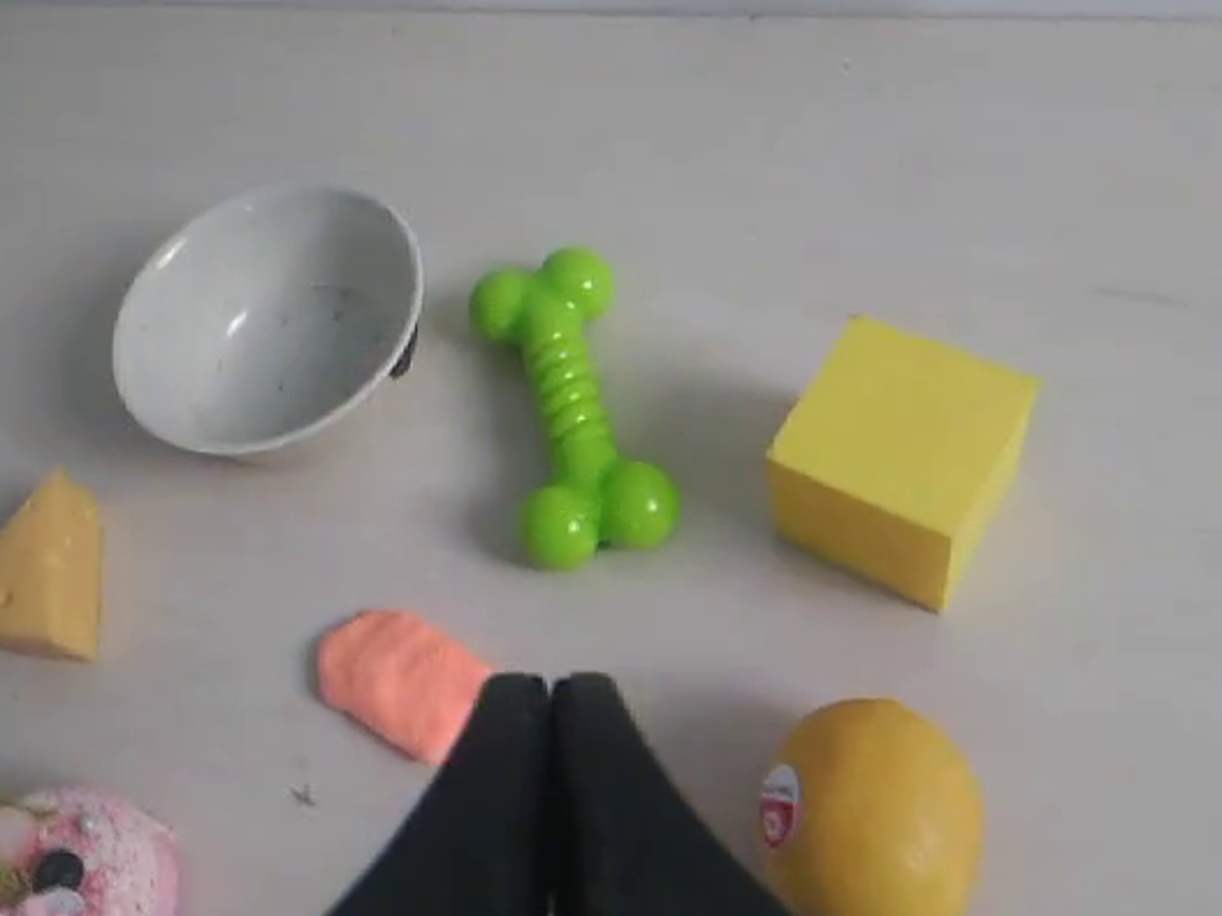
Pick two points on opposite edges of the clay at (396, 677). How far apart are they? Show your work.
Real span ~ 4.2 cm
Opposite edges: (364, 727), (432, 624)
Span in pixels = sqrt((432 - 364)**2 + (727 - 624)**2) = 123 px
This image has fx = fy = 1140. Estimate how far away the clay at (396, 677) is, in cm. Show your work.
Depth = focal length * real span / span in pixels = 1140 * 4.2 / 123 = 38.9 cm
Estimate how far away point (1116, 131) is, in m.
0.456
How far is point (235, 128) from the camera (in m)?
0.577
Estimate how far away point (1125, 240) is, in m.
0.431
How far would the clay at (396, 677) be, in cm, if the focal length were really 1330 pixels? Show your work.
Depth = focal length * real span / span in pixels = 1330 * 4.2 / 123 = 45.4 cm
